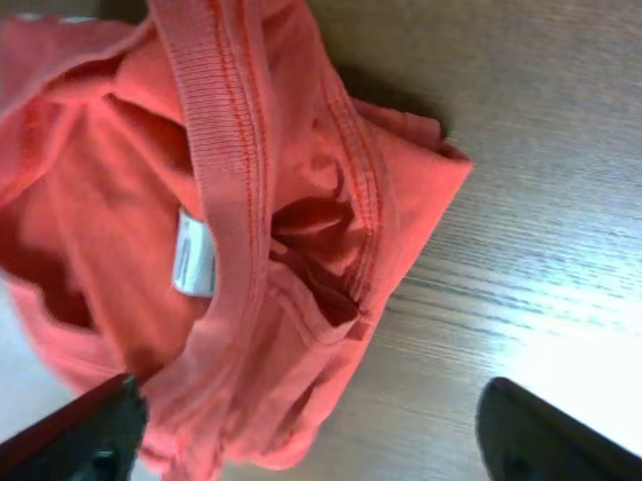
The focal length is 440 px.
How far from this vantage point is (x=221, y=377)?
0.579ft

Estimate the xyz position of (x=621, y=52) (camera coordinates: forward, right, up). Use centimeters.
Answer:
(15.7, 10.8, 6.7)

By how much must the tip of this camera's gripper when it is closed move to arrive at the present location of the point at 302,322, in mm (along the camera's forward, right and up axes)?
(66, -4, 4)

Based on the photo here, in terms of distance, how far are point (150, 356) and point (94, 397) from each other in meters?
0.123

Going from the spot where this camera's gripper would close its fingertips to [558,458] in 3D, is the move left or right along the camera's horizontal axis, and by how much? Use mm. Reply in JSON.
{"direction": "right", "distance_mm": 39}

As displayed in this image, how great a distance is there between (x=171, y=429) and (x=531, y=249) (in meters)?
0.182

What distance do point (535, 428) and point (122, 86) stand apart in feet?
0.452

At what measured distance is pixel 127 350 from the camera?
0.193 metres

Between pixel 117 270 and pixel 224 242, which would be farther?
pixel 117 270

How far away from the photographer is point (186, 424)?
0.192 meters

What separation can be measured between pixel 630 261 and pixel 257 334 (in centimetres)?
16.3

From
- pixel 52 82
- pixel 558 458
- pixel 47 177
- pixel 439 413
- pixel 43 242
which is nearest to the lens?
pixel 558 458

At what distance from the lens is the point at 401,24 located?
16.8 cm

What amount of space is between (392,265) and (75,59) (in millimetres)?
124

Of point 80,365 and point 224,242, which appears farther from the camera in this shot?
point 80,365

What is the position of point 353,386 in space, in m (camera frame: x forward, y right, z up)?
(0.262, 0.020, -0.088)

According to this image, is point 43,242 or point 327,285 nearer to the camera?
point 327,285

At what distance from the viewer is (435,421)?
0.260m

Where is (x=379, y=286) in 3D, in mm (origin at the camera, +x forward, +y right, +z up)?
(162, 22, -17)

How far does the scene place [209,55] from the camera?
116mm

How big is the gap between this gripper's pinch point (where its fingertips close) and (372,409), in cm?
18.9

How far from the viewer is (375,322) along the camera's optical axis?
6.76 inches

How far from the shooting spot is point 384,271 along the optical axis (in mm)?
160

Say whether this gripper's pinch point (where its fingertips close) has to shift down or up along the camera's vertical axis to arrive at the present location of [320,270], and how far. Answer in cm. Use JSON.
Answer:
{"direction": "up", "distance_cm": 2.3}

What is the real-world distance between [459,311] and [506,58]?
11.9 centimetres

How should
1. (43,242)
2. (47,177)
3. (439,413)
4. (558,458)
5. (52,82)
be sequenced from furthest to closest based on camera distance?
(439,413)
(43,242)
(47,177)
(52,82)
(558,458)

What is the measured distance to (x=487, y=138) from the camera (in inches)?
7.08
